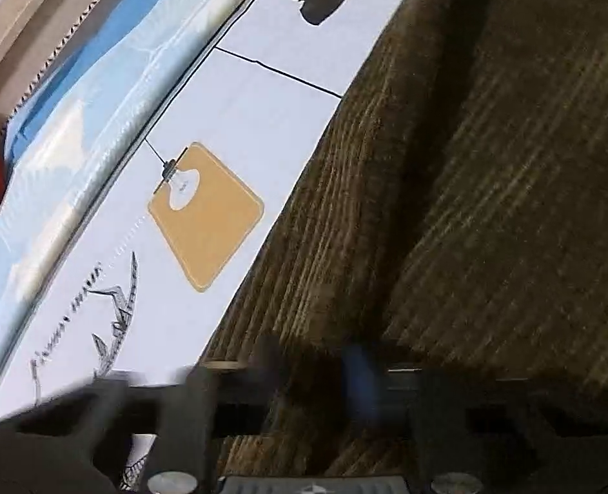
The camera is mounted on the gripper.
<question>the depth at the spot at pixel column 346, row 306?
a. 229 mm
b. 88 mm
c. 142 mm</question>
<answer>c.</answer>
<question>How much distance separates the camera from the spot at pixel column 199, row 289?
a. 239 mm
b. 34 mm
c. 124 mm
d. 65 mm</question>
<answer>a.</answer>
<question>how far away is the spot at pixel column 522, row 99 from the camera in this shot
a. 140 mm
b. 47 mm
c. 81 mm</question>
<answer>a.</answer>
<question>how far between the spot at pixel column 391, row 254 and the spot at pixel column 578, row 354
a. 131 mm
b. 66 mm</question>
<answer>b.</answer>
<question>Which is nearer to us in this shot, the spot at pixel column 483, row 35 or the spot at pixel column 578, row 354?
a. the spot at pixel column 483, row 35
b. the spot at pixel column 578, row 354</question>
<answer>b.</answer>
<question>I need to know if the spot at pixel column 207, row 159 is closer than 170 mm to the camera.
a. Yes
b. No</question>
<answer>b.</answer>
